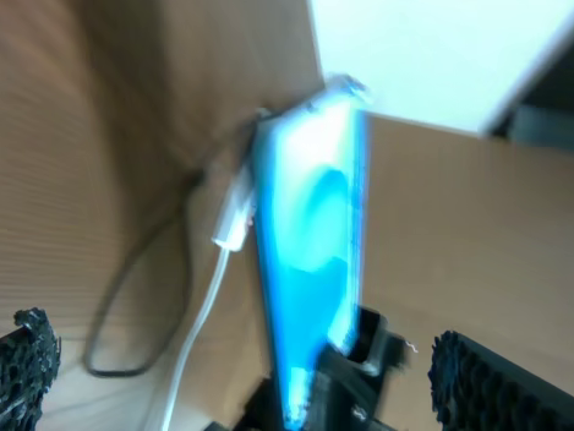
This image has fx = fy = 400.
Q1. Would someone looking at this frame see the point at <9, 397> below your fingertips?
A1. yes

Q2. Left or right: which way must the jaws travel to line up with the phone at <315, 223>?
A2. right

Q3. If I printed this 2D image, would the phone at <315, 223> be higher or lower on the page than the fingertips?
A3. higher

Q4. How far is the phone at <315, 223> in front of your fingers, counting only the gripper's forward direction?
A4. about 7.2 cm

